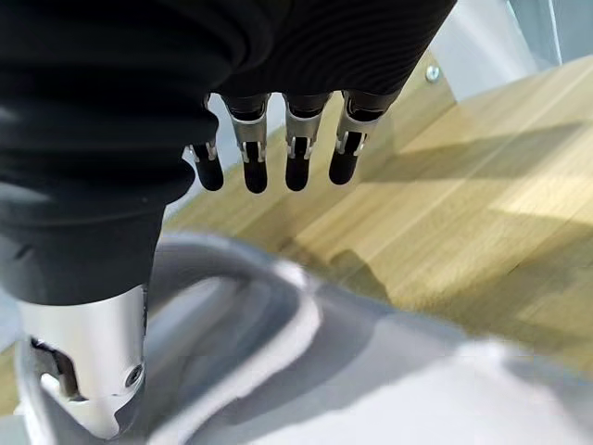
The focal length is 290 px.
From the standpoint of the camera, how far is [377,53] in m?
0.07

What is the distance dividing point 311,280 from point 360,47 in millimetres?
113

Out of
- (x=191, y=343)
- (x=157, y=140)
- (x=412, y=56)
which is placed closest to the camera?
(x=157, y=140)

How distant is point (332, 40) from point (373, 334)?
95mm

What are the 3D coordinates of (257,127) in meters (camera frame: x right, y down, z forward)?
(-0.012, -0.053, 0.143)

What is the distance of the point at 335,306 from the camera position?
0.13 m

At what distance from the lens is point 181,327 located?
0.618 feet

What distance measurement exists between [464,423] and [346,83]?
3.63 inches

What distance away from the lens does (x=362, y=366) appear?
0.338 feet

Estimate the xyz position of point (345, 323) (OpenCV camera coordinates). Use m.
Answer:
(0.026, 0.036, 0.122)

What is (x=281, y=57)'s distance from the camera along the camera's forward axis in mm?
67

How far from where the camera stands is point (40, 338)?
6.2 cm

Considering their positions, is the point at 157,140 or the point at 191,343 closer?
the point at 157,140

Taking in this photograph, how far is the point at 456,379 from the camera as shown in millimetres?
81

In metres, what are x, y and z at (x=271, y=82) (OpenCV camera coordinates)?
(-0.003, -0.040, 0.076)

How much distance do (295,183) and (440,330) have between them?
10.7 centimetres

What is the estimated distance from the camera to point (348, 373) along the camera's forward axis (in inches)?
4.09

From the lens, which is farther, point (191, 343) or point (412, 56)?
point (191, 343)

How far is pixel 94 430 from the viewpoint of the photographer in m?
0.08

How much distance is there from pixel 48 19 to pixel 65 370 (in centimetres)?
6.8

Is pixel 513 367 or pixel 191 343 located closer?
pixel 513 367

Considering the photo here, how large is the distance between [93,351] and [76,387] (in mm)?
13

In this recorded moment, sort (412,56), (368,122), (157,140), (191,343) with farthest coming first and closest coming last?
(191,343) > (368,122) > (412,56) > (157,140)
